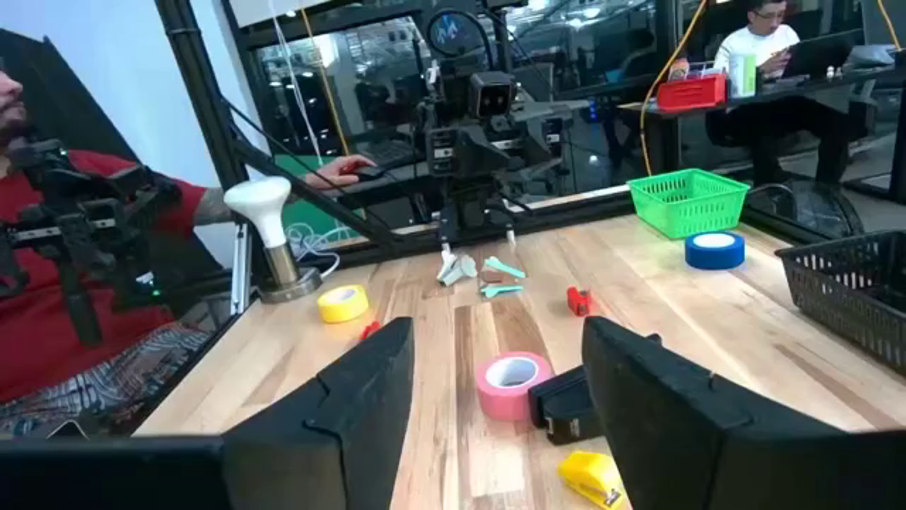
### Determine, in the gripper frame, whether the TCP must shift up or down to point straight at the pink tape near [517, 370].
Down.

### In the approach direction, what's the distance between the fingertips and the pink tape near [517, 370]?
0.222 m.

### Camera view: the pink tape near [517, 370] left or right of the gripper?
Right.

